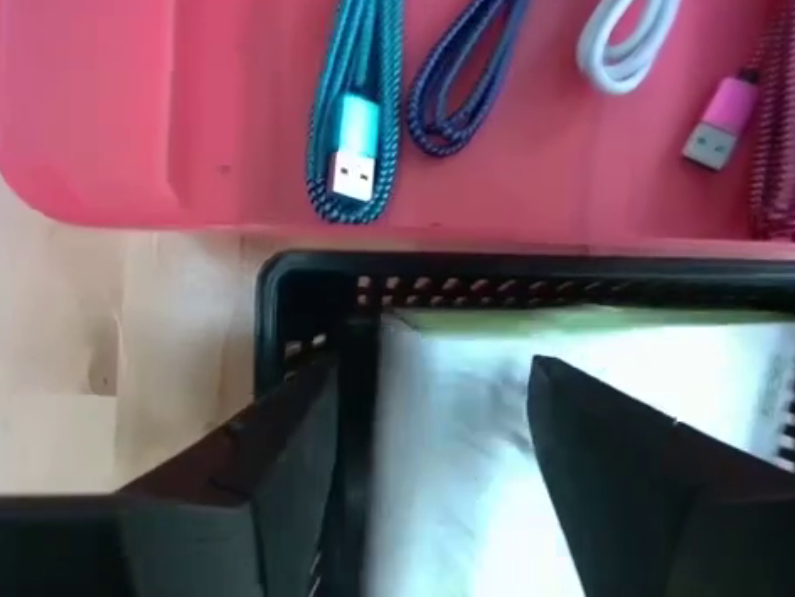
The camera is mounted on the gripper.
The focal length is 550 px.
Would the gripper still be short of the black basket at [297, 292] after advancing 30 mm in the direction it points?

No.

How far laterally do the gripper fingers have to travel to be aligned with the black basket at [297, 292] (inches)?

1.2 in to the left.

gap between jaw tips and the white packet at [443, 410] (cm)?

0.5 cm.

